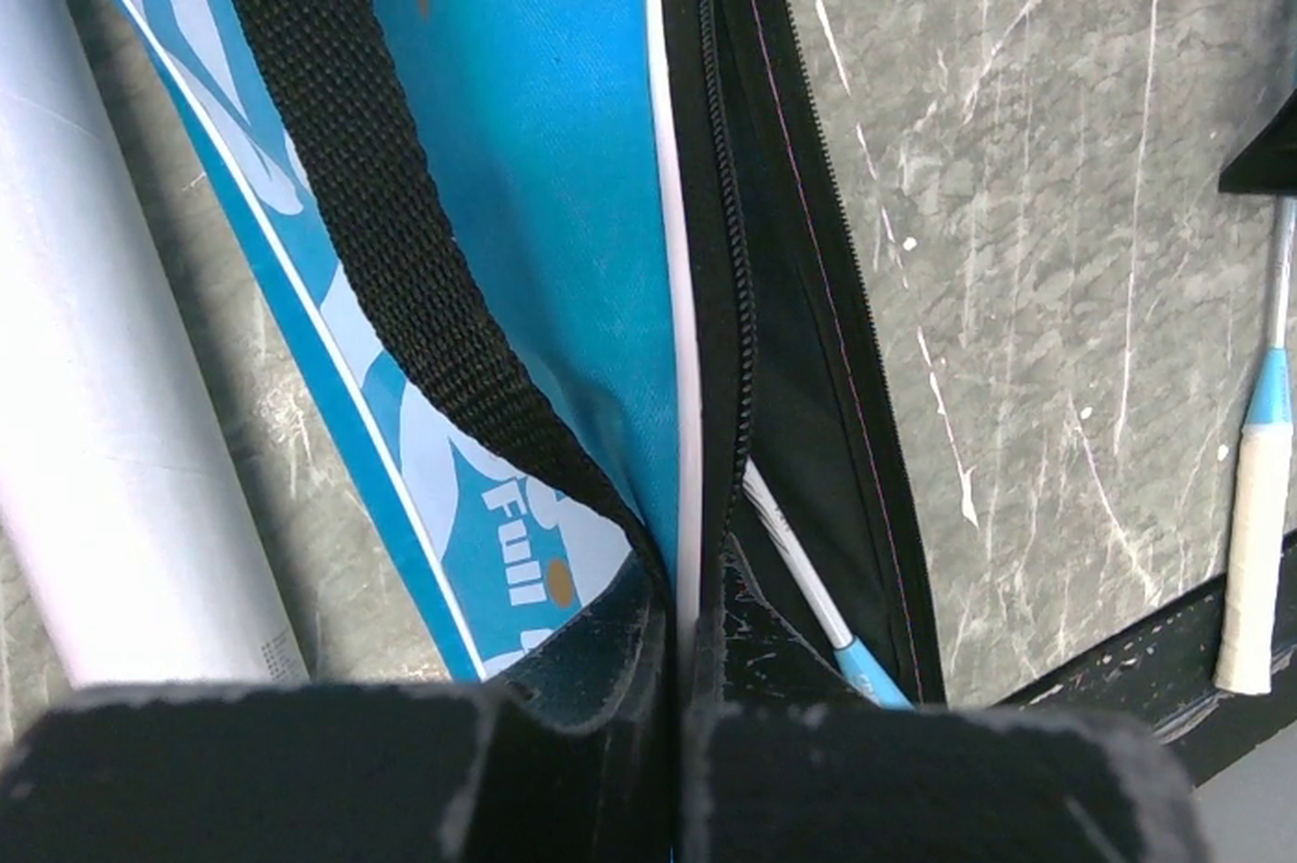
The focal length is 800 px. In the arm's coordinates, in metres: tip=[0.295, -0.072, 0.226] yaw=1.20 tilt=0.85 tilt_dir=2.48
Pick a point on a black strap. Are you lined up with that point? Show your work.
Black strap: pixel (315, 41)
Spot straight below the gripper: (567, 450)
Offset right in the image ~ -0.063 m
Offset up in the image ~ 0.082 m
Image right, in the arm's axes = (cos(yaw), sin(yaw)) = (cos(1.20), sin(1.20)) = (0.362, 0.932)
Image up, in the arm's axes = (-sin(yaw), cos(yaw)) = (-0.932, 0.362)
Move = offset right * image right + offset up * image up = -0.063 * (0.362, 0.932) + 0.082 * (-0.932, 0.362) = (-0.099, -0.029) m
Goal = tip + move = (0.295, -0.072) + (-0.099, -0.029) = (0.196, -0.101) m
Length of the move = sqrt((-0.099)**2 + (-0.029)**2) = 0.103 m
Lined up (within 0.02 m)? 0.103 >= 0.02, so no
